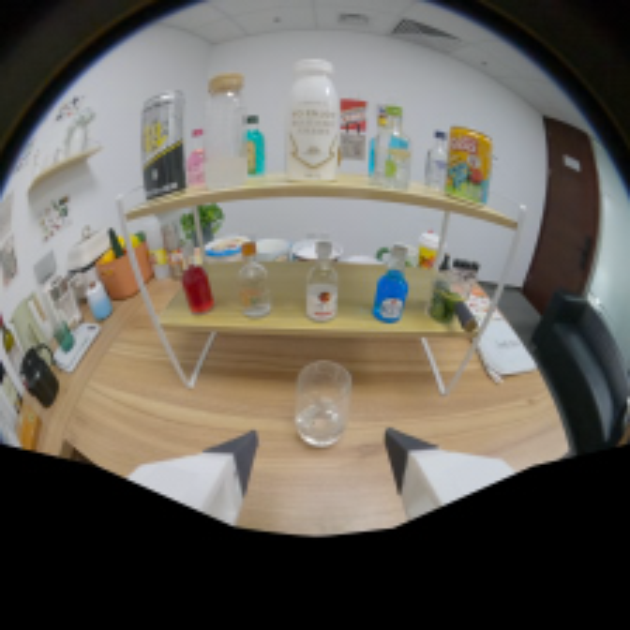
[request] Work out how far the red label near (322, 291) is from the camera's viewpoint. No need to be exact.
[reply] 11 in
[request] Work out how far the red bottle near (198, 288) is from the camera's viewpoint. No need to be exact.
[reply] 12 in
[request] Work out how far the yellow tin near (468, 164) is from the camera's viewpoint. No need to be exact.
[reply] 7 in
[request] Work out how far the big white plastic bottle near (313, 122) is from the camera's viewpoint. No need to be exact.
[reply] 7 in
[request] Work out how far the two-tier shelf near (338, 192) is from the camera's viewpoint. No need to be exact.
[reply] 8 in
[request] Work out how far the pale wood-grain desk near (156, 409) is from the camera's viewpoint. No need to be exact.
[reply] 14 in
